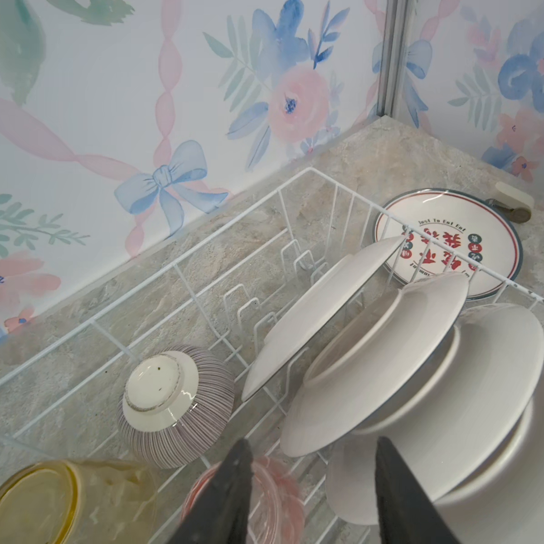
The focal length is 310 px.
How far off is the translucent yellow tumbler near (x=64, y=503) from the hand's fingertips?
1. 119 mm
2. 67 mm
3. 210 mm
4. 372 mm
3. 210 mm
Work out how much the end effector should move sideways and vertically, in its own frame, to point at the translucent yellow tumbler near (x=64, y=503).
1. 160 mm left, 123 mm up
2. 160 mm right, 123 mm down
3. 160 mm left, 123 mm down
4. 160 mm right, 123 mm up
3. 160 mm left, 123 mm down
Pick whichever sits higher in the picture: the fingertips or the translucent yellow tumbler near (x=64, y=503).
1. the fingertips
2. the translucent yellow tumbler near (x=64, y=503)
1. the fingertips
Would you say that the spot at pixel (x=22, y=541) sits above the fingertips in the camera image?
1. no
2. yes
1. no
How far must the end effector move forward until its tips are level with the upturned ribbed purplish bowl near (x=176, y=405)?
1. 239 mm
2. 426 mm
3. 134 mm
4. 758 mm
3. 134 mm
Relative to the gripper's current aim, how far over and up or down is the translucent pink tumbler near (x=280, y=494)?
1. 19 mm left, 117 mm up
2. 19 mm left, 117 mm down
2. 19 mm left, 117 mm down
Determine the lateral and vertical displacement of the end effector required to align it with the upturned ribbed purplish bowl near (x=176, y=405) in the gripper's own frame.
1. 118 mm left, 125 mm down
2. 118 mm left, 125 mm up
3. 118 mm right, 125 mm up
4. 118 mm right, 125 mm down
1. 118 mm left, 125 mm down
